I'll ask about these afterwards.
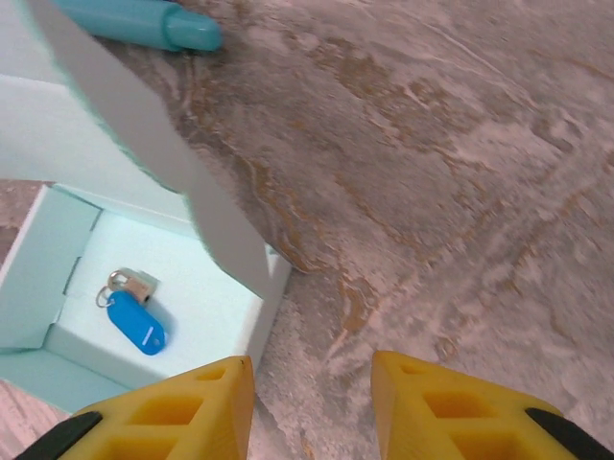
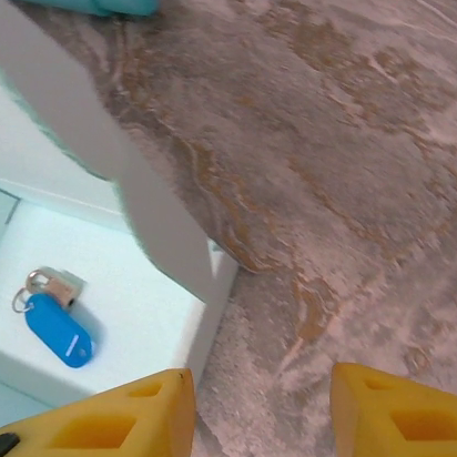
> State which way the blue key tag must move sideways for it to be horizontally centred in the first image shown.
right
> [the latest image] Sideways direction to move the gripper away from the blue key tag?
right
